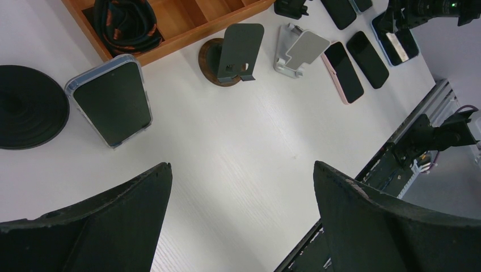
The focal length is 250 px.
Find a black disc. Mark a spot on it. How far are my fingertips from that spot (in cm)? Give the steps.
Where the fingertips would meet: pixel (241, 167), depth ≈ 14.9 cm
Black disc: pixel (34, 102), depth ≈ 32.3 cm
Ahead = object depth − fingertip depth = 32.3 − 14.9 = 17.4 cm
Right of the fingertips ≈ -27.8 cm
Down from the fingertips ≈ -6.5 cm
Total distance = √(ahead² + right² + down²) = √(17.4² + (-27.8)² + (-6.5)²) = 33.4 cm
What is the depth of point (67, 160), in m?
0.34
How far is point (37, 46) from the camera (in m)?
0.34
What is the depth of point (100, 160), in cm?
36.2
